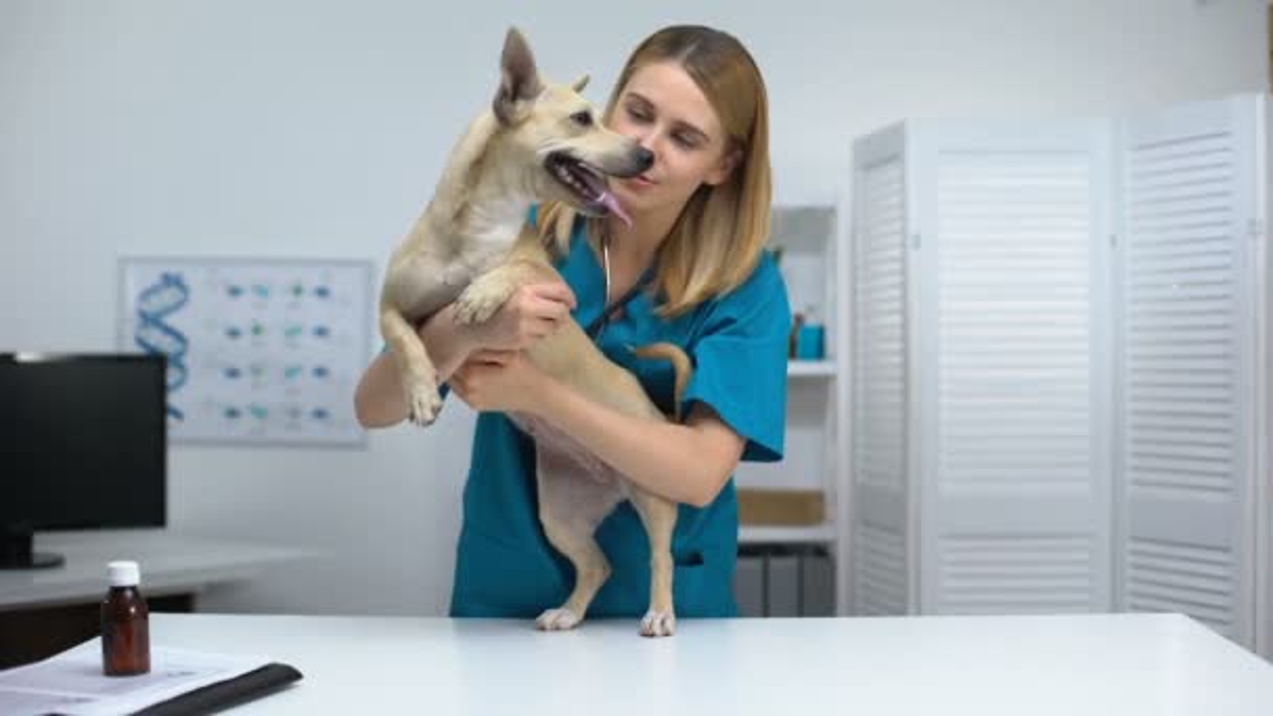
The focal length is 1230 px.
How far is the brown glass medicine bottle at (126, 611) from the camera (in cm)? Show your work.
Endpoints: (122, 560), (127, 676)
Physical span ≈ 12.0 cm
Apparent span = √((127 - 122)² + (676 - 560)²) = 116 px
Depth = focal length · physical span / apparent span = 1230 · 12.0 / 116 = 127.2 cm
